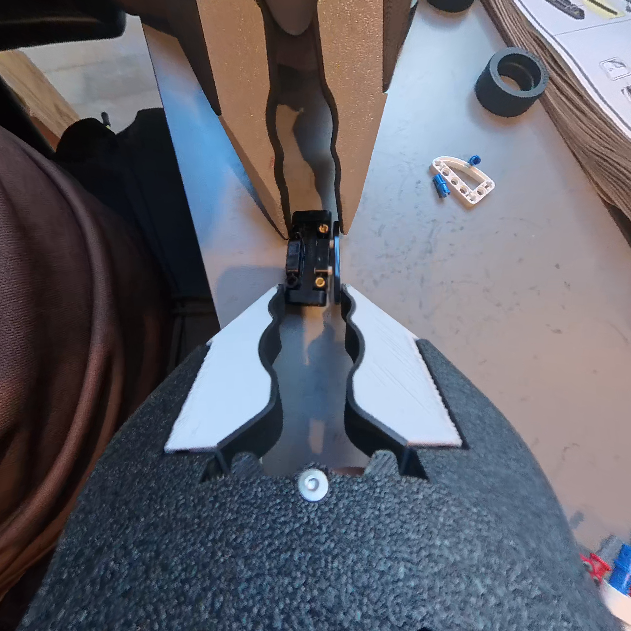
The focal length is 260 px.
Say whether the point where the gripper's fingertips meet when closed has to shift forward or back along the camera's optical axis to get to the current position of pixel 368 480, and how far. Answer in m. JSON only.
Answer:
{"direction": "back", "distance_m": 0.100}

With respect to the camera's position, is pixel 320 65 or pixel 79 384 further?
pixel 79 384

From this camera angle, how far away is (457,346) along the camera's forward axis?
0.16 meters

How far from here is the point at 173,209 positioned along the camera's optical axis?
253 millimetres

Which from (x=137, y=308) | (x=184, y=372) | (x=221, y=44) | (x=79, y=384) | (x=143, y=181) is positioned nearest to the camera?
(x=184, y=372)

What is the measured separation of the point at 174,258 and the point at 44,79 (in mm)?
857

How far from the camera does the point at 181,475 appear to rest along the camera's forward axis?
57mm

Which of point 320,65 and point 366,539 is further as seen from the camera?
point 320,65

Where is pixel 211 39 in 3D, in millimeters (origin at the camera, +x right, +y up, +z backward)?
(-42, 110, -105)

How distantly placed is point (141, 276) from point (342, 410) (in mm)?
186

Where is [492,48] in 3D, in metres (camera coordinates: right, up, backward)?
(0.133, 0.200, -0.199)

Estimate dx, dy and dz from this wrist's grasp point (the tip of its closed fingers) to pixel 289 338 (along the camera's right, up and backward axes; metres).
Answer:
(-0.014, -0.027, 0.002)

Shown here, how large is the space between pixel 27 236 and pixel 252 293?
0.12 metres

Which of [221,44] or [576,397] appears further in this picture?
[576,397]

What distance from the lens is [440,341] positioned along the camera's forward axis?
0.16 meters

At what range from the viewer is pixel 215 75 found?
0.365ft

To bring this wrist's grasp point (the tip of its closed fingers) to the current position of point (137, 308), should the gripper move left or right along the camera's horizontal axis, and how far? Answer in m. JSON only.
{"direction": "left", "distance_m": 0.133}

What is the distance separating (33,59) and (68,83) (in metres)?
0.16

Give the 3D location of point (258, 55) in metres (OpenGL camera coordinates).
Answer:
(-0.023, 0.106, -0.108)

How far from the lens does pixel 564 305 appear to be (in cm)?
16.4

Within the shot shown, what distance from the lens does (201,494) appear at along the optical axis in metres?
0.05

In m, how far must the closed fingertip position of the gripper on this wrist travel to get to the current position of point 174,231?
0.18

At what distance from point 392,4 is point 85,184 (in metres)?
0.28

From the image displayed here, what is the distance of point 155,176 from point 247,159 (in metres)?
0.19

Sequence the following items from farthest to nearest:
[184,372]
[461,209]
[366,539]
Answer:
[461,209] > [184,372] > [366,539]

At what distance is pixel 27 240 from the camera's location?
0.457ft

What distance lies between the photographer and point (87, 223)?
0.17 m
